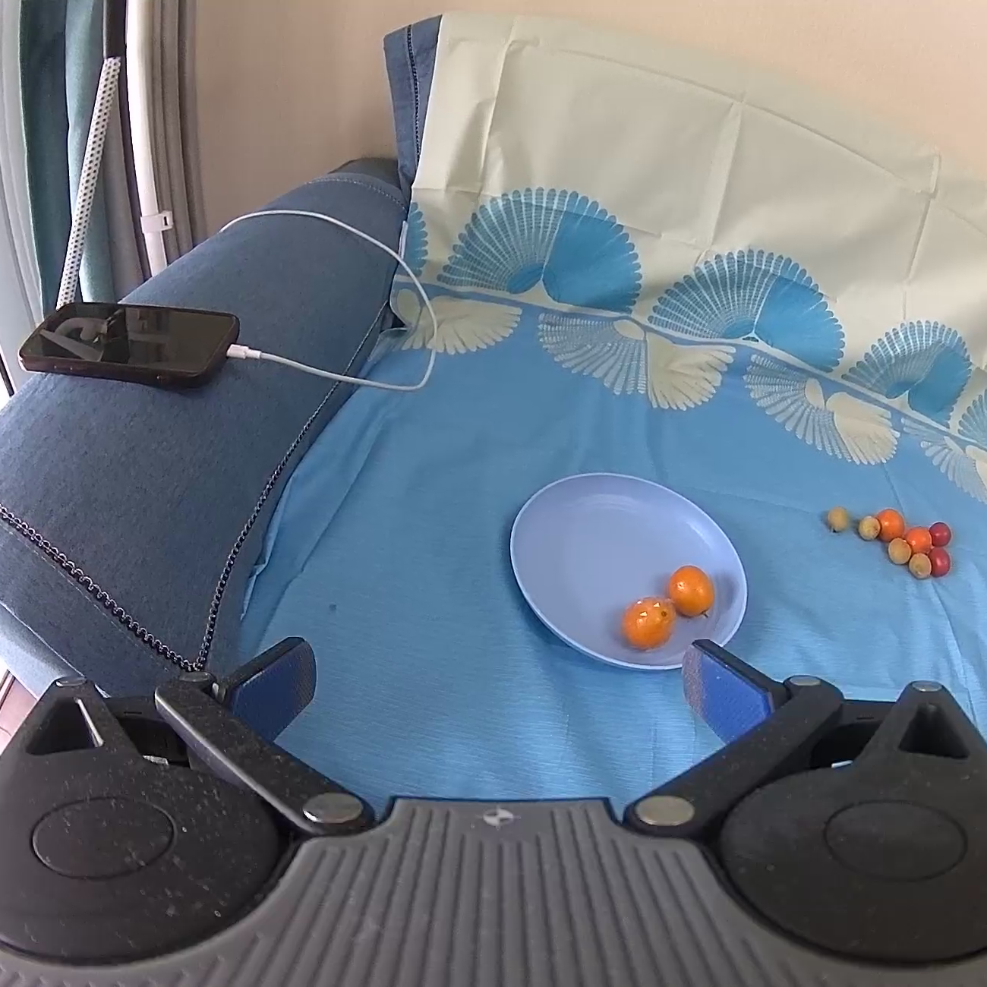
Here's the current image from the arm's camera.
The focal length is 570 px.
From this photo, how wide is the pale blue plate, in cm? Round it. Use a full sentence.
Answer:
For the pale blue plate, the width is 19 centimeters.
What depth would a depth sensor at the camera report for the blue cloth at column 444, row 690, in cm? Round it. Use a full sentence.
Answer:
The blue cloth at column 444, row 690 lies at roughly 35 centimeters from the camera.
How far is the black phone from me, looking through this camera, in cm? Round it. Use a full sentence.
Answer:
The black phone sits 30 centimeters from the camera.
